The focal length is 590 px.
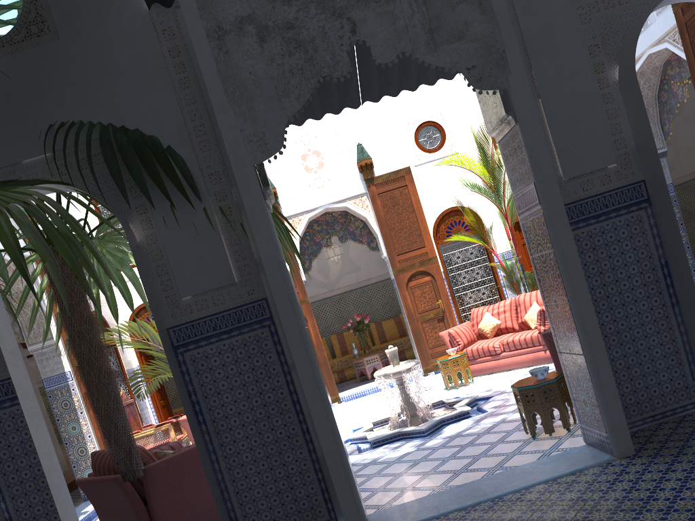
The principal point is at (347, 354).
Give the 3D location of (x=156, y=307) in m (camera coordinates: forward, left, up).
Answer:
(2.63, 0.85, 0.21)

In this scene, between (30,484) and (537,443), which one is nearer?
(30,484)

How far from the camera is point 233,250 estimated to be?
2.68m

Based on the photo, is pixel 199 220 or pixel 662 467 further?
pixel 199 220

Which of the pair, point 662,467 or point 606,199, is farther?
point 606,199

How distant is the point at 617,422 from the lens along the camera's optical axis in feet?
8.19

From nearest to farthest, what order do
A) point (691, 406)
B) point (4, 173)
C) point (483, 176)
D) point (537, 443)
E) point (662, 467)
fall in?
point (662, 467) → point (4, 173) → point (691, 406) → point (537, 443) → point (483, 176)

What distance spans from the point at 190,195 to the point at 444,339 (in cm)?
417

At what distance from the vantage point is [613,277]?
275cm

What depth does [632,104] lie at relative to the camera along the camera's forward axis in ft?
8.70

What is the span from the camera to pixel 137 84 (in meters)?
2.62

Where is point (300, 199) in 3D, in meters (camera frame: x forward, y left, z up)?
(7.24, 0.57, 1.88)

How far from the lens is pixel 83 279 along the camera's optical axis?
2300 mm

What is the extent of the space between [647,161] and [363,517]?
2.02 metres

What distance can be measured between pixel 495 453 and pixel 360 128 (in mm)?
5104

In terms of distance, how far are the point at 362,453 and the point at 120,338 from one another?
1.91 meters

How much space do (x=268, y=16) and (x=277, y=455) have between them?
1.84 metres

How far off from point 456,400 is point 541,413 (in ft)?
5.57

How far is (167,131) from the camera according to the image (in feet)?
8.65

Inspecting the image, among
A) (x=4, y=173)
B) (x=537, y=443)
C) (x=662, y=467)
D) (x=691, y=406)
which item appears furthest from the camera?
(x=537, y=443)

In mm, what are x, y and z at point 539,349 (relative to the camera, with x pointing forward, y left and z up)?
(5725, -1846, 52)

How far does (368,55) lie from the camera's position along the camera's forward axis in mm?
3121

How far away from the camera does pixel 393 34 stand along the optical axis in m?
2.38
